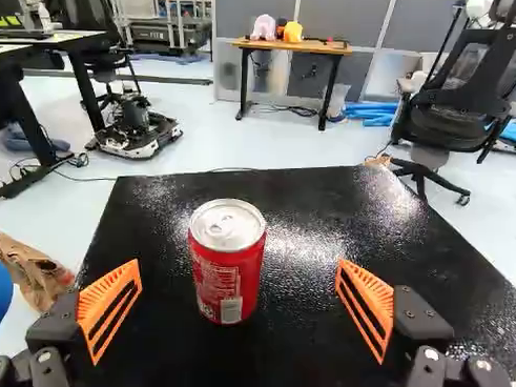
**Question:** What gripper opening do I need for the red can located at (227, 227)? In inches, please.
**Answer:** 1.9

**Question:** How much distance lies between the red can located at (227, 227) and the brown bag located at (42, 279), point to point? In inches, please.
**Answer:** 38.3

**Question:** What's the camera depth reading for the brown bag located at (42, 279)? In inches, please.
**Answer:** 33.8

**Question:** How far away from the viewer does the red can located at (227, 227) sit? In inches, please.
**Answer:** 7.0

